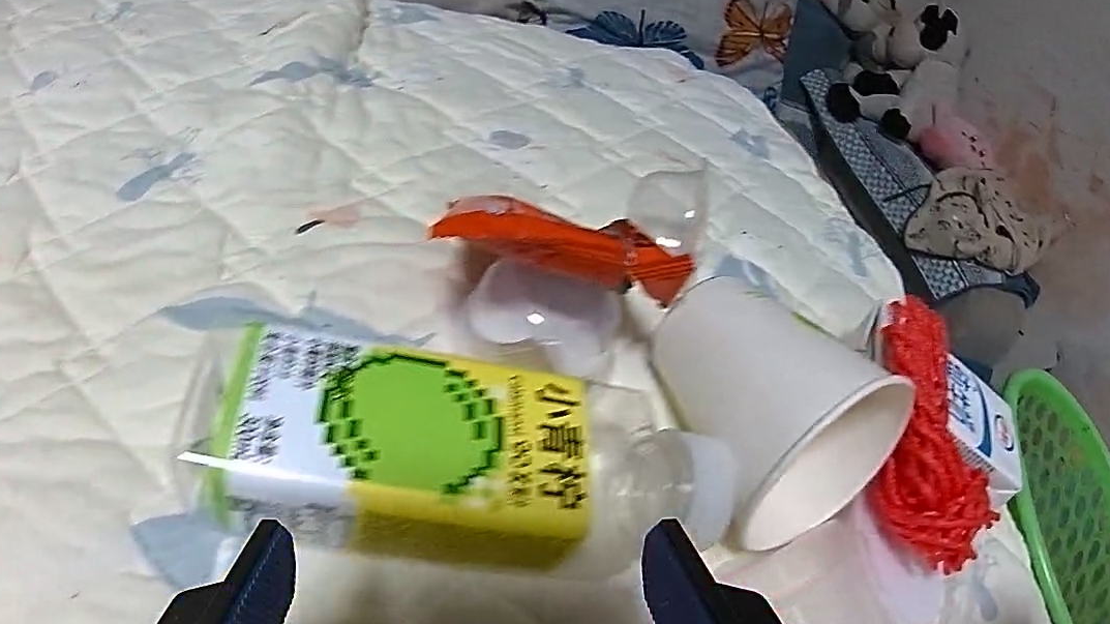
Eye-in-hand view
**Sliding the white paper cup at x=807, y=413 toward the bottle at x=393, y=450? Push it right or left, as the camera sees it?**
left

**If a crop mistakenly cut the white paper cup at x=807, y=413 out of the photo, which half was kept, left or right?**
left

